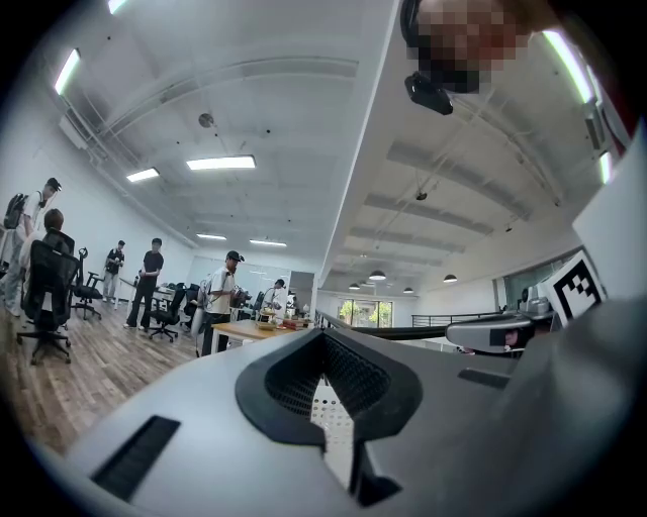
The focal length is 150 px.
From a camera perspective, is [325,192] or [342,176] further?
[325,192]

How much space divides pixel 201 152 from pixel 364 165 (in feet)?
11.904

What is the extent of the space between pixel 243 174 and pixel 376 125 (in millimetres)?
3448

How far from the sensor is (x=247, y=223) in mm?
5346

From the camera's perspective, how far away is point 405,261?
20.085 ft

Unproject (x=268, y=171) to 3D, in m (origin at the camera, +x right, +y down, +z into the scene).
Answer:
(-1.233, -1.909, 3.044)

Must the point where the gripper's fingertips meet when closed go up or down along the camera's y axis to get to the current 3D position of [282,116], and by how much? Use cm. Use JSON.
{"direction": "up", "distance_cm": 228.3}

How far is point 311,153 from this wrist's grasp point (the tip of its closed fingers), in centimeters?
320.1

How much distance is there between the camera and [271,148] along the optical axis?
98.29 inches

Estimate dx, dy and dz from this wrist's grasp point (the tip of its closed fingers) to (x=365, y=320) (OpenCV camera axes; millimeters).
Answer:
(1765, 2685, 5981)

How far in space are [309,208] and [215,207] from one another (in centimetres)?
326.7

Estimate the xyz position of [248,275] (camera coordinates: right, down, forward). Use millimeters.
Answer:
(-2914, 726, 5525)

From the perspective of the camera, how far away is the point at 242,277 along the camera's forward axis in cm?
545.7

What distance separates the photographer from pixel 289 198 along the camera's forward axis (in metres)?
3.901

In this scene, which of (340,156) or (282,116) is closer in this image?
(282,116)

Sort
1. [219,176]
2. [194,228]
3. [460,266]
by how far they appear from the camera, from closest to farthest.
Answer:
1. [219,176]
2. [194,228]
3. [460,266]

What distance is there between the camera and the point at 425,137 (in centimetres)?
188.3

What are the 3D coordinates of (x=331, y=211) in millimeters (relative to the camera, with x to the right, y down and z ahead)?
(213, -1303, 4309)

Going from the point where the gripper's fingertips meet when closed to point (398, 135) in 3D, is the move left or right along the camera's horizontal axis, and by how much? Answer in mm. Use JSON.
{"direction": "right", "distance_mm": 1231}

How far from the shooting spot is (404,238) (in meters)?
5.111

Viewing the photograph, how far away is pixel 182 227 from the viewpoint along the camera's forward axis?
14.950ft

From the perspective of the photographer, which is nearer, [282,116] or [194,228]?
[282,116]

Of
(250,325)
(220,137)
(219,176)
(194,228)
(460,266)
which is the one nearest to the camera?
(250,325)

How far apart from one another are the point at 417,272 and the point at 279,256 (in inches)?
253.64

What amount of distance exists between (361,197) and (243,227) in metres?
5.593

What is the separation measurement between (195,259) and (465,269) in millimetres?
11900

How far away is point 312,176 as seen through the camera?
3139 mm
